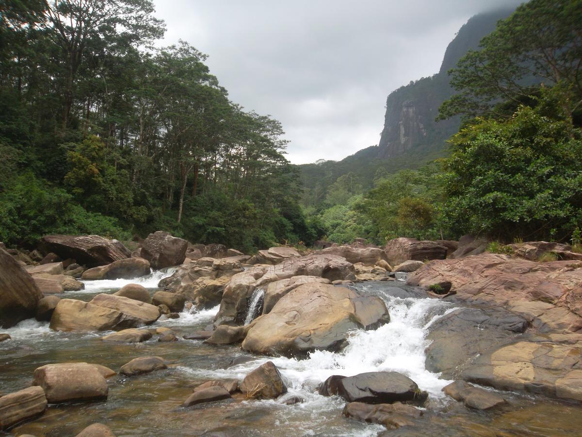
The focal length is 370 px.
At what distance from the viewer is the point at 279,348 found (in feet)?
25.5

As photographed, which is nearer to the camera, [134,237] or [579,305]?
[579,305]

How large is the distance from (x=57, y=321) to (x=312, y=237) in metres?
43.1

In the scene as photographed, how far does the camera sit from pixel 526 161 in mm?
12797

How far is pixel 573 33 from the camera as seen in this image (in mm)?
17531

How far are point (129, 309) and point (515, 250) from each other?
11.0 m

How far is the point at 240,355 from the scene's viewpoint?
7.84 meters

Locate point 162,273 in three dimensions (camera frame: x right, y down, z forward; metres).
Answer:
(-6.36, 2.71, 18.38)

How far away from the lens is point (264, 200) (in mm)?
41625

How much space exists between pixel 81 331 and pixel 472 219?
512 inches

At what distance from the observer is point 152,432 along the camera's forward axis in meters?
4.57

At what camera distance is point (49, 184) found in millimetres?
22938

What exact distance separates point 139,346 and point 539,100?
1688cm

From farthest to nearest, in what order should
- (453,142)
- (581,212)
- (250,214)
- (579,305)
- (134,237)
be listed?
(250,214) > (134,237) > (453,142) > (581,212) > (579,305)

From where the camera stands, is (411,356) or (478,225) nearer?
(411,356)

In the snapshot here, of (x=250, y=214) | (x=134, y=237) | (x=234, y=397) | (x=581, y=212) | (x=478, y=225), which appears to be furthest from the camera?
(x=250, y=214)

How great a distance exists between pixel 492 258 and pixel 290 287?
18.5ft

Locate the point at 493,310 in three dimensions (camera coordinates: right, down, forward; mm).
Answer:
(4421, 2002, 8070)

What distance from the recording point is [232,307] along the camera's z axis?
11406 millimetres

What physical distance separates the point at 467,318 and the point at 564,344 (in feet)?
5.66

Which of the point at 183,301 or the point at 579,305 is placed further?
the point at 183,301

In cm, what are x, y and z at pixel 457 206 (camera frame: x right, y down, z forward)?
(635, -47, 1416)

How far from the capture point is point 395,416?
4.87 metres
